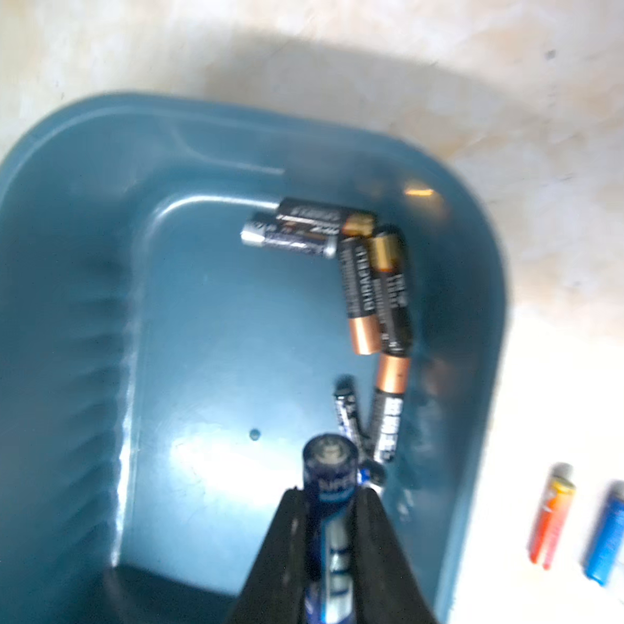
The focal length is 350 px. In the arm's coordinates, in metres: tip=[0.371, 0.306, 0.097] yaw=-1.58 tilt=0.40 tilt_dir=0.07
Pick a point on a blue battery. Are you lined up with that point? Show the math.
Blue battery: pixel (328, 471)
Going straight down, the gripper lands at: (315, 510)
Error right in the image ≈ 0.004 m
Error up in the image ≈ 0.019 m
Image right, in the arm's axes = (cos(yaw), sin(yaw)) = (cos(-1.58), sin(-1.58)) = (-0.009, -1.000)
Image up, in the arm's axes = (-sin(yaw), cos(yaw)) = (1.000, -0.009)
Move = error right * image right + error up * image up = 0.004 * (-0.009, -1.000) + 0.019 * (1.000, -0.009) = (0.019, -0.004) m
Target = tip + move = (0.371, 0.306) + (0.019, -0.004) = (0.390, 0.302) m
Distance to move = sqrt(0.019^2 + (-0.004)^2) = 0.019 m
Lined up (within 0.02 m)? 0.019 < 0.02, so yes
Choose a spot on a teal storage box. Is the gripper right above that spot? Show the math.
Teal storage box: pixel (46, 338)
Going straight down, the gripper lands at: (315, 510)
Error right in the image ≈ -0.100 m
Error up in the image ≈ 0.038 m
Image right, in the arm's axes = (cos(yaw), sin(yaw)) = (cos(-1.58), sin(-1.58)) = (-0.009, -1.000)
Image up, in the arm's axes = (-sin(yaw), cos(yaw)) = (1.000, -0.009)
Move = error right * image right + error up * image up = -0.100 * (-0.009, -1.000) + 0.038 * (1.000, -0.009) = (0.039, 0.100) m
Target = tip + move = (0.371, 0.306) + (0.039, 0.100) = (0.410, 0.406) m
Distance to move = sqrt(0.039^2 + 0.100^2) = 0.107 m
Lined up (within 0.02 m)? 0.107 >= 0.02, so no
